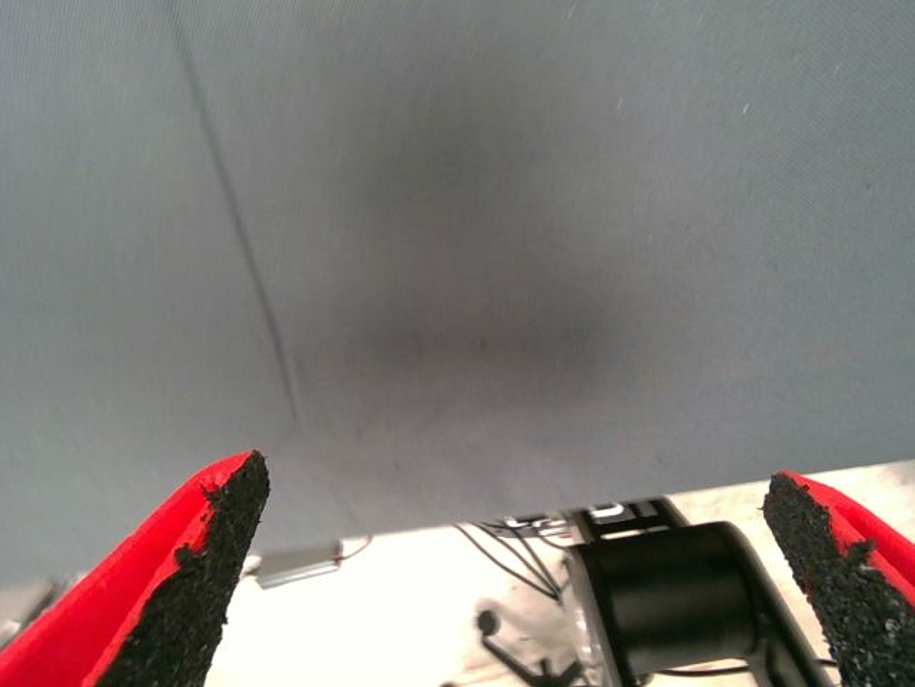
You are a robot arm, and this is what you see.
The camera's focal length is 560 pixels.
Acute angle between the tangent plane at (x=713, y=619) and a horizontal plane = 31 deg
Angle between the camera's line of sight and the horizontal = 61 deg
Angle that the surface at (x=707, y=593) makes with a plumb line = 39 deg
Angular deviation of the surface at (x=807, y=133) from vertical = 90 deg
